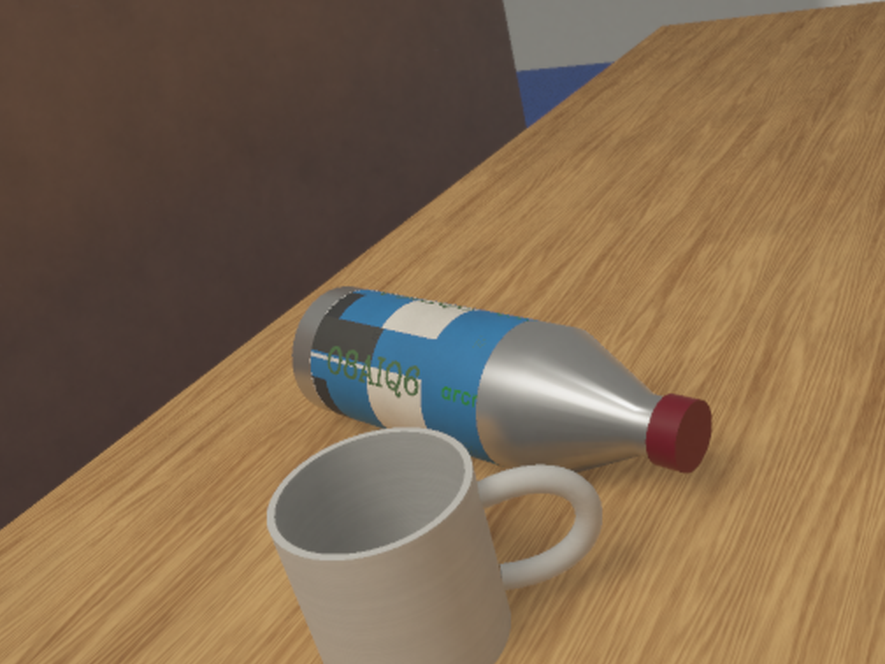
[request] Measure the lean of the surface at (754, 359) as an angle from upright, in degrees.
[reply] 90
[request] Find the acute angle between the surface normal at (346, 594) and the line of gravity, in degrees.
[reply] 90
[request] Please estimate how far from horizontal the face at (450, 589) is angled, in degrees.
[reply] 90
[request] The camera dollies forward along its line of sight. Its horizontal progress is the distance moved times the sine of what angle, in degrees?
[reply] 64
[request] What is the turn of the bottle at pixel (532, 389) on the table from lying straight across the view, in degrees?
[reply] 42
